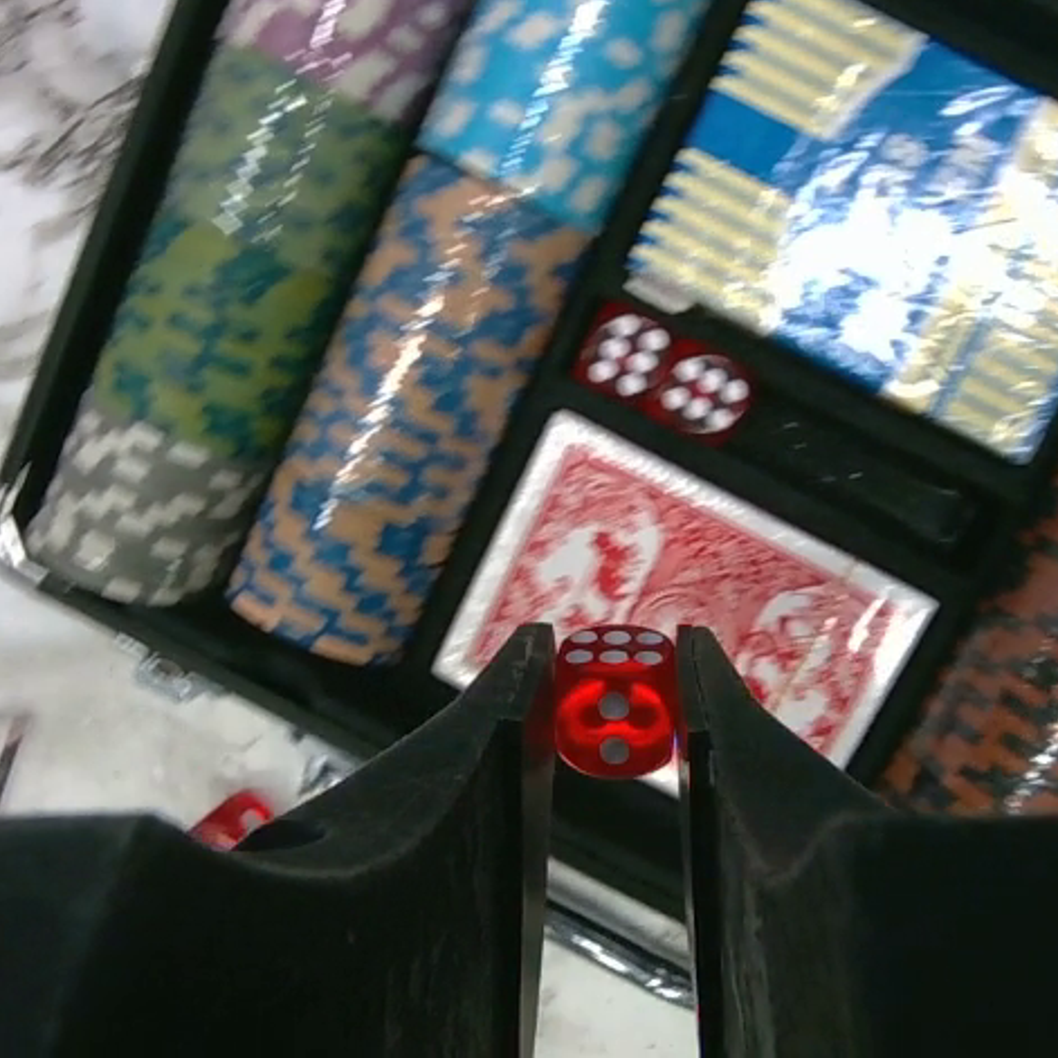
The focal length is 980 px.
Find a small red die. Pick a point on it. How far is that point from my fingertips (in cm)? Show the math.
Where the fingertips would meet: pixel (622, 648), depth ~ 14.9 cm
Small red die: pixel (614, 675), depth ~ 13.1 cm
Forward = object depth - fingertip depth = 13.1 - 14.9 = -1.8 cm
Right of the fingertips ~ 0.0 cm
Down from the fingertips ~ 0.1 cm
Total distance = sqrt(forward**2 + right**2 + down**2) = sqrt((-1.8)**2 + 0.0**2 + 0.1**2) = 1.8 cm
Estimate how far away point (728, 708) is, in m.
0.11
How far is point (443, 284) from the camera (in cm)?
18.2
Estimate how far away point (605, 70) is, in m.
0.18
